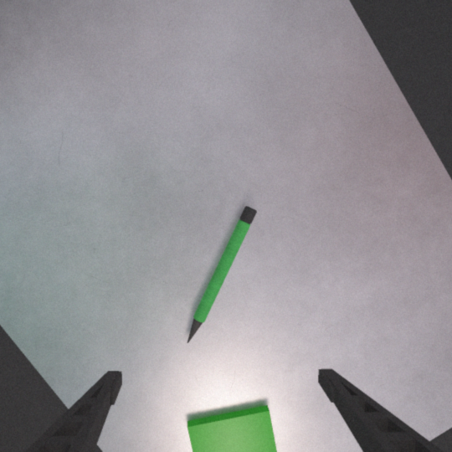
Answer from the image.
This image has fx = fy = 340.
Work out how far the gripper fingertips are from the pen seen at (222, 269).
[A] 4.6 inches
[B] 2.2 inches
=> [A] 4.6 inches
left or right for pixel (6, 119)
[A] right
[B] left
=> [B] left
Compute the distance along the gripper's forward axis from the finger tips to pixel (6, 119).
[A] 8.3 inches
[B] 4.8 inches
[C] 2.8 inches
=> [B] 4.8 inches
